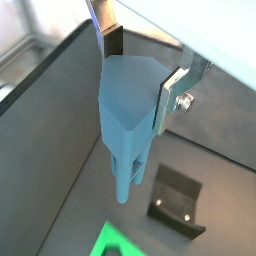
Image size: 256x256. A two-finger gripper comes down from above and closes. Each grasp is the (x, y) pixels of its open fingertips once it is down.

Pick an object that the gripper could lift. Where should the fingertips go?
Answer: [[168, 230], [172, 212]]

